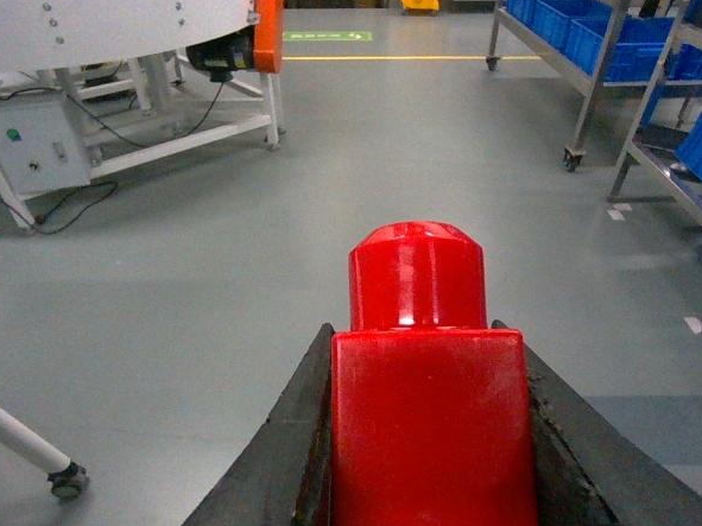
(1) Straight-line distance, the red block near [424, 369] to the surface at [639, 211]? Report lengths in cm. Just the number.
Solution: 222.1
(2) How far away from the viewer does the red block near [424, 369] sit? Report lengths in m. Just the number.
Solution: 0.074
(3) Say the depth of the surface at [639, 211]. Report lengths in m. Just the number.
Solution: 1.945
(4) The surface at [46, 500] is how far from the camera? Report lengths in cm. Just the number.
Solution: 105.5
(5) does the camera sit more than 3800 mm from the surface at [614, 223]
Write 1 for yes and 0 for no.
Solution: 0
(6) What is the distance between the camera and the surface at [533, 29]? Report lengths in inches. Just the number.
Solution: 104.2
